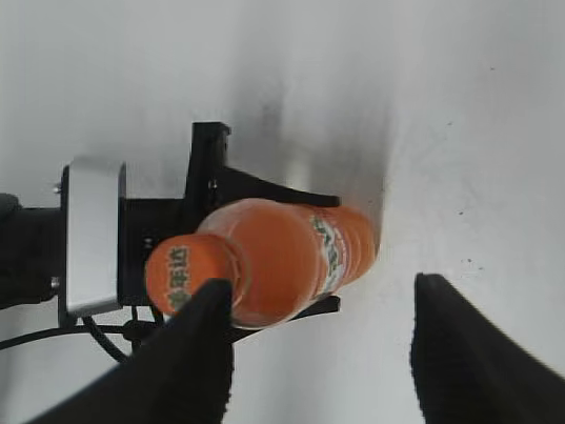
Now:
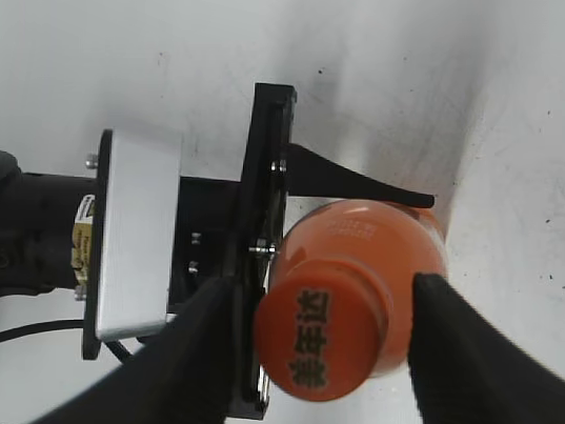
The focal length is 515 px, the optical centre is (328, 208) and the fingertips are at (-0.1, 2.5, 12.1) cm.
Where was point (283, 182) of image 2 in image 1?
[217, 196]
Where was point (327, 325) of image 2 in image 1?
[187, 268]
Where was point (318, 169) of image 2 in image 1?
[241, 184]
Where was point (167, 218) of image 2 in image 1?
[111, 223]
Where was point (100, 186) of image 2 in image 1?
[63, 205]
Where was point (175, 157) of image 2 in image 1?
[114, 178]
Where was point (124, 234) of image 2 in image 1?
[81, 237]
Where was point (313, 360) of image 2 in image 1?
[180, 291]
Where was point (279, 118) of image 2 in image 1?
[214, 147]
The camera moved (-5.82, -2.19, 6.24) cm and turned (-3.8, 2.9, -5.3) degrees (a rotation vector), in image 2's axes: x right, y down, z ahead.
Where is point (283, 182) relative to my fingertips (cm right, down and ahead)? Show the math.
Match in image 1: (217, 196)
Lens distortion: small
With the camera's turn undone = (217, 196) rotated by (3.8, -2.9, 5.3) degrees = (192, 150)
Parallax in x = 192 - 283 = -91 px
Pixels from centre = 192 - 328 = -136 px
Depth = (focal length * move right - pixels from centre * move ahead) / parallax = (515 * (-5.82) - (-136) * 6.24) / (-91) = (-2997.3 - (-848.64)) / (-91) = -2148.66 / (-91) = 23.6 cm
Right of the camera = (x - centre x) * depth / focal length = (283 - 328) * 23.6 / 515 = -2.1 cm
Down from the camera = (y - centre y) * depth / focal length = (182 - 208) * 23.6 / 515 = -1.2 cm
From the fingertips = (right, down, depth) - fingertips = (-2.1, -1.2, 23.6) - (-0.1, 2.5, 12.1) = (-2.0, -3.7, 11.5) cm
If I closed now, would that point be between the fingertips? no
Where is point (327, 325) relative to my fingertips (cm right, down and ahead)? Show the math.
Match in image 1: (187, 268)
Lens distortion: small
With the camera's turn undone = (187, 268) rotated by (3.8, -2.9, 5.3) degrees = (156, 220)
Parallax in x = 156 - 327 = -171 px
Pixels from centre = 156 - 328 = -172 px
Depth = (focal length * move right - pixels from centre * move ahead) / parallax = (515 * (-5.82) - (-172) * 6.24) / (-171) = (-2997.3 - (-1073.28)) / (-171) = -1924.02 / (-171) = 11.3 cm
Right of the camera = (x - centre x) * depth / focal length = (327 - 328) * 11.3 / 515 = 0.0 cm
Down from the camera = (y - centre y) * depth / focal length = (325 - 208) * 11.3 / 515 = 2.6 cm
From the fingertips = (right, down, depth) - fingertips = (0.0, 2.6, 11.3) - (-0.1, 2.5, 12.1) = (0.1, 0.1, -0.8) cm
If I closed now, would that point be between the fingertips? yes
